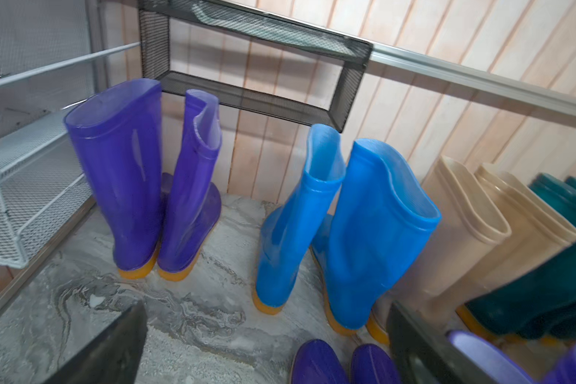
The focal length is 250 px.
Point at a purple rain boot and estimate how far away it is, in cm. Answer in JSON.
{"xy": [193, 209], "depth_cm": 32.2}
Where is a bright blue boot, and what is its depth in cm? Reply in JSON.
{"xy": [368, 243], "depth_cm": 31.3}
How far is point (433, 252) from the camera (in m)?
0.31
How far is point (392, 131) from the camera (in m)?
0.57
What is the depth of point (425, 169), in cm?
61.4
